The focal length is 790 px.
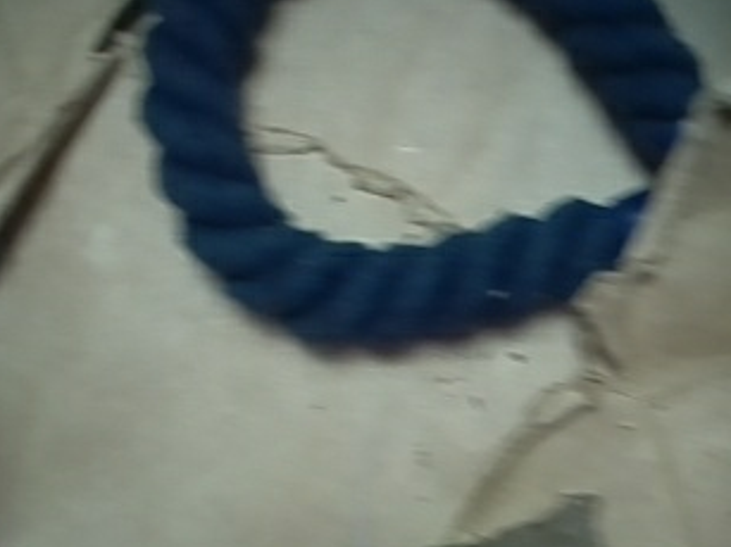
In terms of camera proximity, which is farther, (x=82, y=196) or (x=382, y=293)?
(x=82, y=196)

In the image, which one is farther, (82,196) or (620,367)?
(82,196)

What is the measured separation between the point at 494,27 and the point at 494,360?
6.1 centimetres

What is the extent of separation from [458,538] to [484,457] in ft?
0.048

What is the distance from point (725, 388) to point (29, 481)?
0.124m

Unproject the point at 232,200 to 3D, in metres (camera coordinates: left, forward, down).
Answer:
(0.022, 0.132, -0.012)

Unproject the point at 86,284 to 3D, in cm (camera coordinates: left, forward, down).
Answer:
(5.0, 14.6, 0.2)

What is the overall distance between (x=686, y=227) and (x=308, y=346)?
6.7 centimetres

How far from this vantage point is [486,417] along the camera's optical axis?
0.134 metres

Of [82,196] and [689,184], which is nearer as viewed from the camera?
[689,184]

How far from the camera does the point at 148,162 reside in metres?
0.149

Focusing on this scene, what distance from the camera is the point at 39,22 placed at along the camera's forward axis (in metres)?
0.156

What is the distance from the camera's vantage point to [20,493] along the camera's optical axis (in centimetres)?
13.9

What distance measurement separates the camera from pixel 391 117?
0.147m

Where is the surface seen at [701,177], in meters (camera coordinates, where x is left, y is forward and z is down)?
(-0.052, 0.122, -0.016)

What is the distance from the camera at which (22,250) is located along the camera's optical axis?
14.8cm

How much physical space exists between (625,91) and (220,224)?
7.0 cm

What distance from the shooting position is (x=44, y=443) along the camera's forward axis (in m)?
0.141

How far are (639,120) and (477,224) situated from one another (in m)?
0.032

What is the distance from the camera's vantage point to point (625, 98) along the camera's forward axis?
0.432 ft

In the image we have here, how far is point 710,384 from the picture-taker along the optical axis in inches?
5.07
